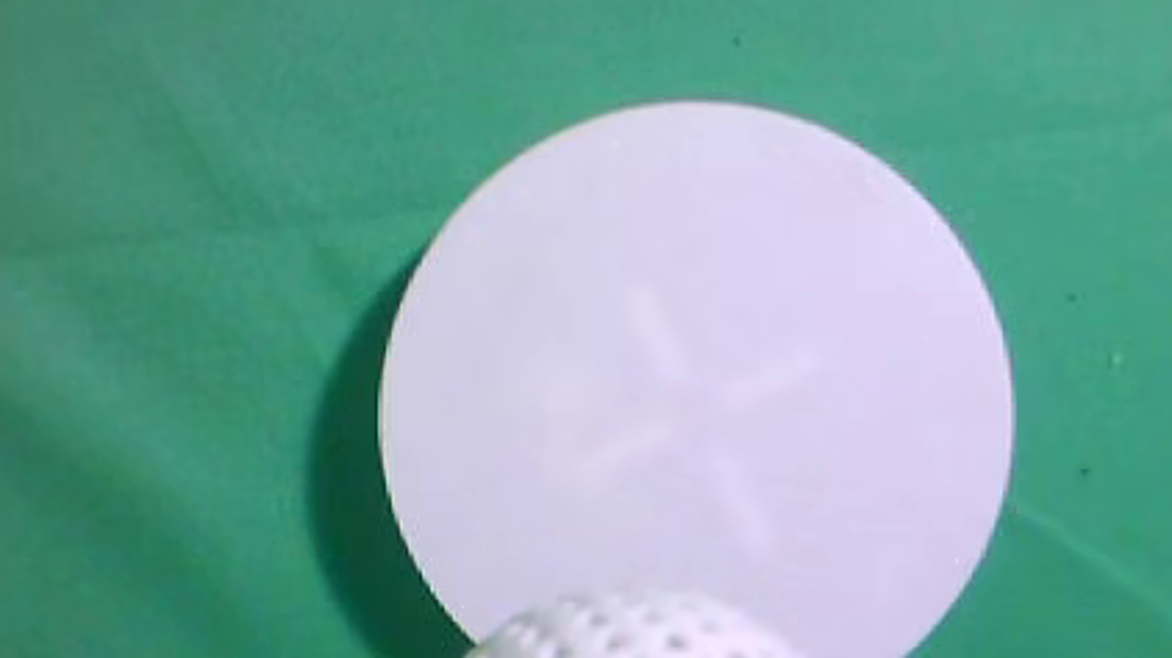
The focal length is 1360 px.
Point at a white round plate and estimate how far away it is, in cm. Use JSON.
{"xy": [695, 359], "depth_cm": 26.0}
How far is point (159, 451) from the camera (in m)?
0.28
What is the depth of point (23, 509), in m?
0.29
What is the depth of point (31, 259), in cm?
29.1
